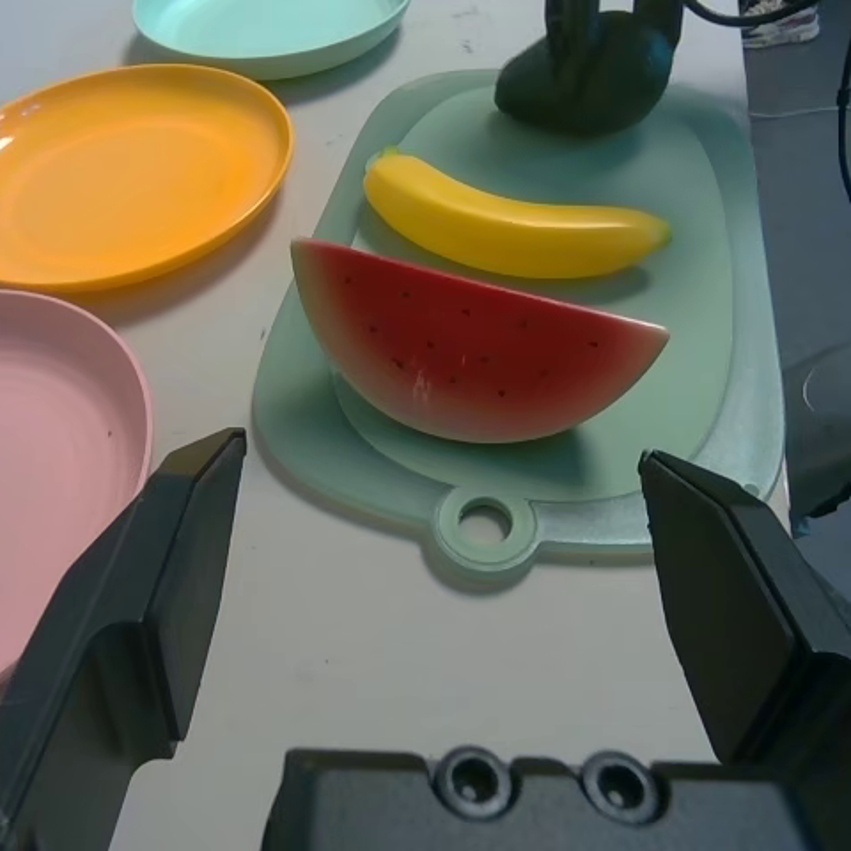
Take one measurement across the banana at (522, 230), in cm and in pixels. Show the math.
Physical size ≈ 12.2 cm
Edges: (365, 193), (641, 259)
Size in pixels = √((641 - 365)² + (259 - 193)²) = 284 px
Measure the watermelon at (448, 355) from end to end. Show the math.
Physical size ≈ 10.2 cm
Edges: (309, 320), (617, 398)
Size in pixels = √((617 - 309)² + (398 - 320)²) = 318 px
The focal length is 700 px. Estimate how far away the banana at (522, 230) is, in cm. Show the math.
Depth = focal length × physical size / size in pixels = 700 × 12.2 / 284 = 30.1 cm
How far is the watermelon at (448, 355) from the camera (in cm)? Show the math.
Depth = focal length × physical size / size in pixels = 700 × 10.2 / 318 = 22.5 cm
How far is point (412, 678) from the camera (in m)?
0.20
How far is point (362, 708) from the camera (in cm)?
20.0
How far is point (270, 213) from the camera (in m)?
0.34
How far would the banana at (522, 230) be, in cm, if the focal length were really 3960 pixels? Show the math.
Depth = focal length × physical size / size in pixels = 3960 × 12.2 / 284 = 170.1 cm
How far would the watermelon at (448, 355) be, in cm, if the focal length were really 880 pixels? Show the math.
Depth = focal length × physical size / size in pixels = 880 × 10.2 / 318 = 28.2 cm
